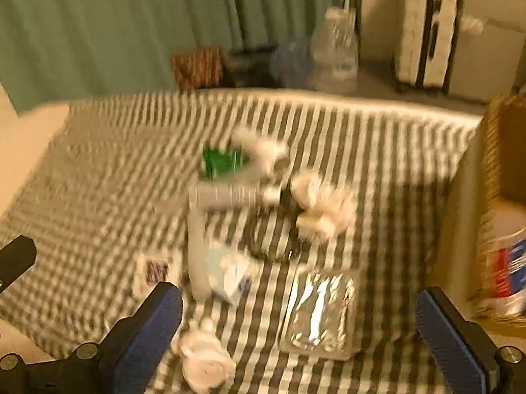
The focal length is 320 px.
If a robot sorting these two by position mixed up its rule and ordered them right-to-left instead of left-to-right, which comes first, the foil pouch or the white tube?
Answer: the foil pouch
Sliding the blue-and-red pack straight sideways in the image until it meets the green packet seen at (219, 160), which direction would it travel: left or right?
Answer: left
Trimming the image upward from its lower edge, which of the green packet seen at (219, 160) or the foil pouch is the last to be trimmed off?
Answer: the green packet
When rendering a z-buffer whose values increase with distance from the camera, which has the smaller value, the green packet seen at (219, 160) or the blue-and-red pack?
Answer: the blue-and-red pack
Is it true that the blue-and-red pack is anywhere but the left half of the image?
Answer: yes
To separate the white tube from the foil pouch by inserting the gripper between them, on which side of the white tube does it enter in the image, left or right?
Answer: right
